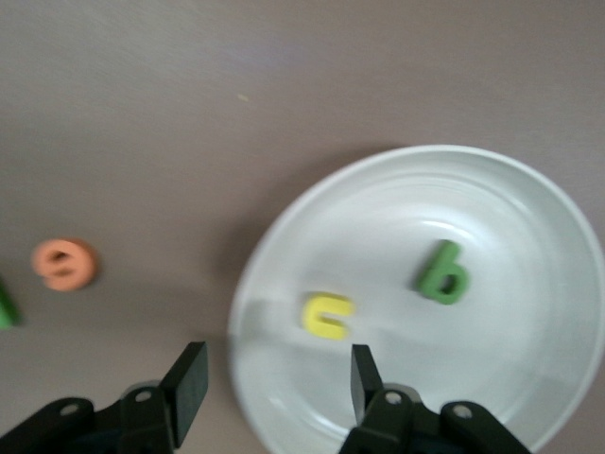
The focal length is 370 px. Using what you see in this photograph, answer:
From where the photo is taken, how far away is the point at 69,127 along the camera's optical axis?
17.7cm

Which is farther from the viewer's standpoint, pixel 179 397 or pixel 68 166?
pixel 68 166

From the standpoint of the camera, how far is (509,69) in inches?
7.42

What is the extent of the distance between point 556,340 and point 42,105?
0.30m

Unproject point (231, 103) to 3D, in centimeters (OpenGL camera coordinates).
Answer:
(-3.7, 6.2, -18.1)

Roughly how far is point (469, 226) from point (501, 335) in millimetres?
71

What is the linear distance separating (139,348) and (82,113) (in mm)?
127

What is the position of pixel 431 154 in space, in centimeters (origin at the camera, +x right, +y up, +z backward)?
(6.0, 3.5, -17.2)

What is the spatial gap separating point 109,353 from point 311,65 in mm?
188

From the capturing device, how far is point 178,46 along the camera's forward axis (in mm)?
174

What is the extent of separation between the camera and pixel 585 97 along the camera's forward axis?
0.638 ft

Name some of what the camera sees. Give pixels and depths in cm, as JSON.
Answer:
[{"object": "beige plate", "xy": [283, 236], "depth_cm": 17.4}]

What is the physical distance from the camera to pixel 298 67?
7.09 inches

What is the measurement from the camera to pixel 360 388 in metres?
0.13

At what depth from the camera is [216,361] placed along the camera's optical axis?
0.21 metres

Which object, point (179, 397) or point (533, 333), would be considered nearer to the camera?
point (179, 397)

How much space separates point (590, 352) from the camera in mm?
198

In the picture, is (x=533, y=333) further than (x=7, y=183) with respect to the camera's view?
Yes
